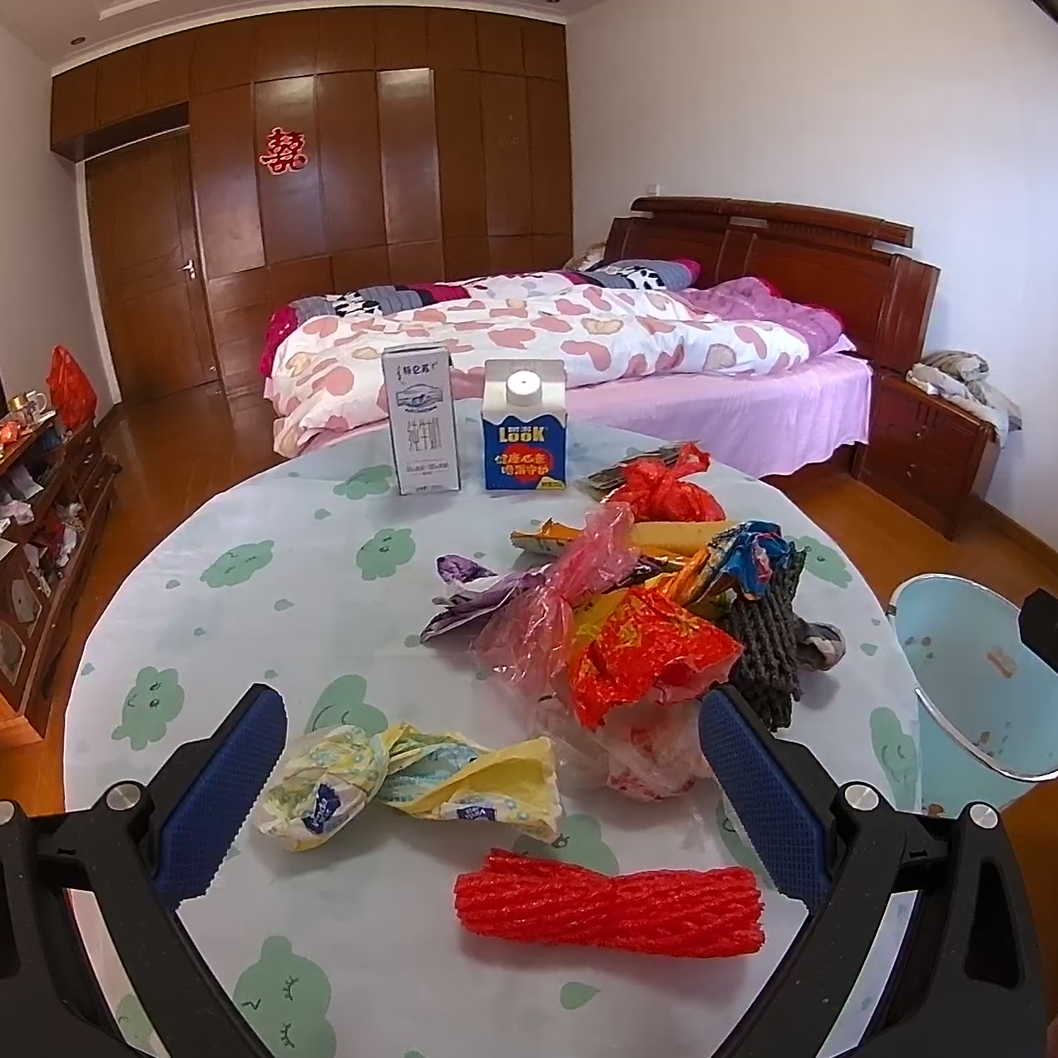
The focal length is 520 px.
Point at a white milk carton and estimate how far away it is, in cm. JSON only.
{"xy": [422, 433], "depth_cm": 42.8}
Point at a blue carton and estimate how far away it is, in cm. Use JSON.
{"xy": [523, 437], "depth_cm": 43.3}
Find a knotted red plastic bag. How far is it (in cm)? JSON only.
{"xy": [663, 491], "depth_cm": 37.0}
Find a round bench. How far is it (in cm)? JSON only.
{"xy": [259, 583], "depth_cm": 35.1}
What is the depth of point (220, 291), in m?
2.641
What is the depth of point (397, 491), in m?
0.459
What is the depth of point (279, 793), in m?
0.190
